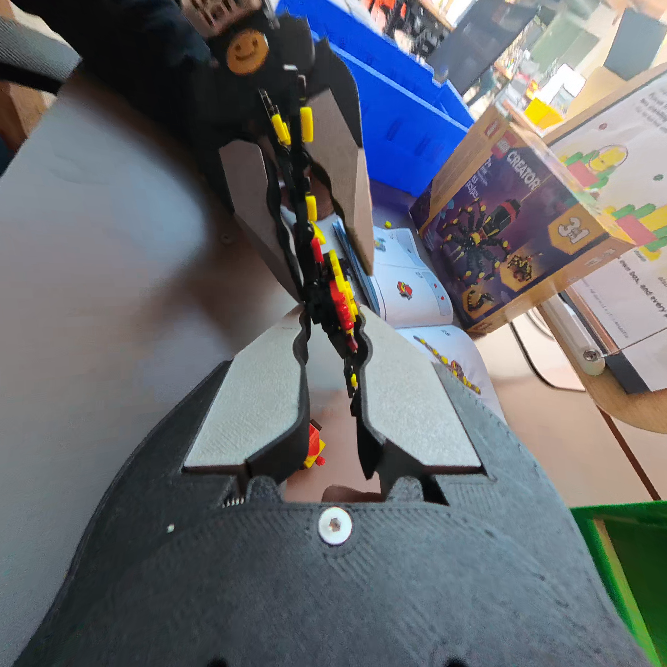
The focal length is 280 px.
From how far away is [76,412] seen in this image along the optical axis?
134 mm

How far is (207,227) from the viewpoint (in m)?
0.226

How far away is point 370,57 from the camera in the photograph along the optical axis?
0.430 meters

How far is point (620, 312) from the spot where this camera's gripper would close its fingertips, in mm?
290

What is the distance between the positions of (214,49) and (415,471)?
238mm

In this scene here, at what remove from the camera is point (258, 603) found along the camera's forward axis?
4.1cm

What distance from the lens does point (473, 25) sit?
4.041ft

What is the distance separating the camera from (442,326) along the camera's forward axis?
29.1 centimetres

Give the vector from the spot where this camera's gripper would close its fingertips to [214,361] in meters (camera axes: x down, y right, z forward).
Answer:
(0.031, -0.074, 0.023)

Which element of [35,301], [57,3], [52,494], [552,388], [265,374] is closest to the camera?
[265,374]

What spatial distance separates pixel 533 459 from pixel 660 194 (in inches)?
14.61

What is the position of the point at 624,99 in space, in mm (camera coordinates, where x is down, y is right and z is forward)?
(-251, 313, 301)

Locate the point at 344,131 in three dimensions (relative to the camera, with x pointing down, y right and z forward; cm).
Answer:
(-10.6, 0.6, 14.7)

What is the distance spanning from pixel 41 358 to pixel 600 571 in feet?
1.082

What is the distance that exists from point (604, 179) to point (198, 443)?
437 millimetres

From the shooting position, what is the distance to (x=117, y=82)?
245 millimetres

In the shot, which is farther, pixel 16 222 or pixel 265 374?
pixel 16 222

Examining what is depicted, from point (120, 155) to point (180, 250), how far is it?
0.336 ft

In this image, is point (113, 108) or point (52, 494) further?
point (113, 108)

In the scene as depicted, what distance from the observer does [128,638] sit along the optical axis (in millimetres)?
38

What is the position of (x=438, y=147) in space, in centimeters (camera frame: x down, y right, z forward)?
(-24.3, 13.8, 36.7)

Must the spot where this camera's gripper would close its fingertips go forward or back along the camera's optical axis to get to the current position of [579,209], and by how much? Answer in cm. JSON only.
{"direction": "forward", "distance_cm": 6.8}

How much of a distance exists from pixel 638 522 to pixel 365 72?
440mm

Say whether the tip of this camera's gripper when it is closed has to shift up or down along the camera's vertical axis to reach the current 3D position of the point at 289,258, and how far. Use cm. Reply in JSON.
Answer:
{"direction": "up", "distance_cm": 2.5}

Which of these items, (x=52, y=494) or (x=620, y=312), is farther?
(x=620, y=312)

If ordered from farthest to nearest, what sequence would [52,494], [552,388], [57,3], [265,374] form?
1. [552,388]
2. [57,3]
3. [52,494]
4. [265,374]

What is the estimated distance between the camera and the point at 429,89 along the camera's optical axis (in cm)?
47.5
